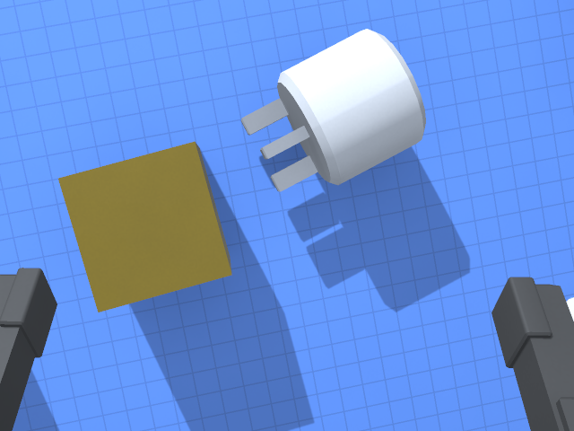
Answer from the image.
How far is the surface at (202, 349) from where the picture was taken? 0.221 m
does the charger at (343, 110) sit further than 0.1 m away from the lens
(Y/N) Y
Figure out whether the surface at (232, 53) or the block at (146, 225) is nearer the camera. the block at (146, 225)
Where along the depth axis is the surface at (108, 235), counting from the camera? 0.174 m
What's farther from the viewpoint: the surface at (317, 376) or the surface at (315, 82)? the surface at (317, 376)
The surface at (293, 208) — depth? 0.221 m
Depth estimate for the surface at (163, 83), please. 0.213 m
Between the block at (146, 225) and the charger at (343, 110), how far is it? 0.067 m
